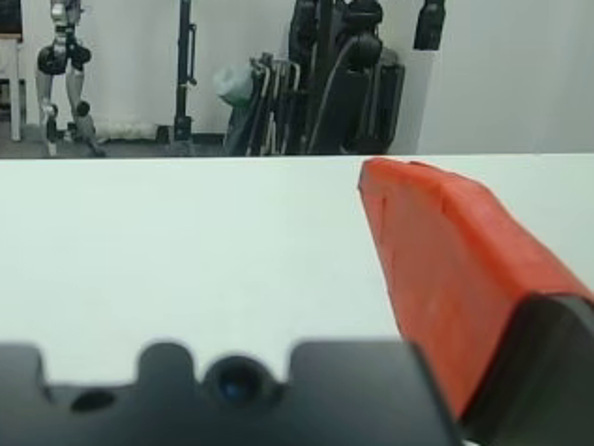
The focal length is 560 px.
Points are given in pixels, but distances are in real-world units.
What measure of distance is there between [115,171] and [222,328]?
0.352 metres

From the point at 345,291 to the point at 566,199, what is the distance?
0.379 metres

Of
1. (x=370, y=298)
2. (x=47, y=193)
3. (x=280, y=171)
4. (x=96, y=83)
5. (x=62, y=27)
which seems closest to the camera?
(x=370, y=298)

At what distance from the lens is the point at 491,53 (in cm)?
321.5

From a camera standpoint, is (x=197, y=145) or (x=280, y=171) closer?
(x=280, y=171)

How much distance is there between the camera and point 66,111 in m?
2.969

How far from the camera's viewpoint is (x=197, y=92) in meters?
3.650

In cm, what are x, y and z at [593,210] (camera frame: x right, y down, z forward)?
(28.5, -1.2, 63.8)

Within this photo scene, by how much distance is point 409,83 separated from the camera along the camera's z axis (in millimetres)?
3320

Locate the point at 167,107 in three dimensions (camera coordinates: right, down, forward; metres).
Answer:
(-0.833, -0.759, 3.613)

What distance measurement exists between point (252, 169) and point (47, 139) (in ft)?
9.025

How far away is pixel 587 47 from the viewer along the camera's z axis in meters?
3.315

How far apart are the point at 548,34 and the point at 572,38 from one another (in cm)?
13.2

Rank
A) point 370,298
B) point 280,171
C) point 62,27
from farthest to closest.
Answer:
point 62,27 > point 280,171 > point 370,298

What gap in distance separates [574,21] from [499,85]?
1.493ft

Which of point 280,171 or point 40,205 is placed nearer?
point 40,205

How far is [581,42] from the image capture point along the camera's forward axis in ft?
10.821

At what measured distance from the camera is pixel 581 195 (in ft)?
2.294

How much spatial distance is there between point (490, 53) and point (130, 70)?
2.029 meters

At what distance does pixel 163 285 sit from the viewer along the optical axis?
1.205 feet

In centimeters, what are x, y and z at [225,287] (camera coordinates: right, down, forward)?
(-4.7, 4.3, 37.6)

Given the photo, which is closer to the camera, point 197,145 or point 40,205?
point 40,205

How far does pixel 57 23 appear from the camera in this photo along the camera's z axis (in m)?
2.717
